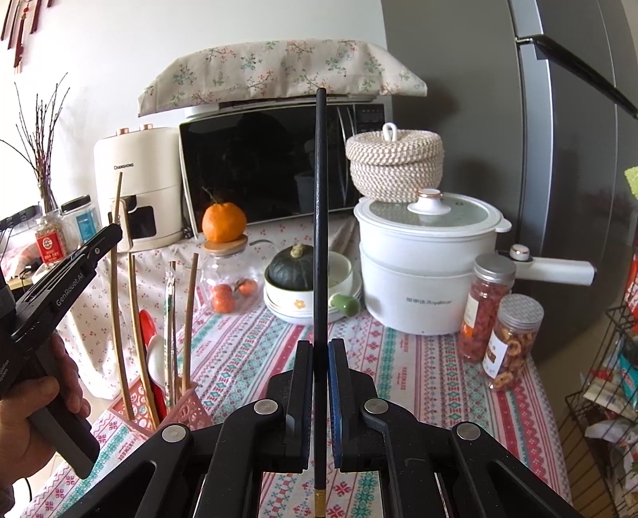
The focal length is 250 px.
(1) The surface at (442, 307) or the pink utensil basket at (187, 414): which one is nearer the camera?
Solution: That's the pink utensil basket at (187, 414).
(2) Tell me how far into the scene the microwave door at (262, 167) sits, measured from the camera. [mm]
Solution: 596 millimeters, roughly.
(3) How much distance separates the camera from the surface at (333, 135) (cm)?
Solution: Roughly 60.5 centimeters from the viewpoint.
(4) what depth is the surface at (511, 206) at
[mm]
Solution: Maybe 527 millimeters.
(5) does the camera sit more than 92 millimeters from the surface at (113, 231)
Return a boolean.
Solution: true
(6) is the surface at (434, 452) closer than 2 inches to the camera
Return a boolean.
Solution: false
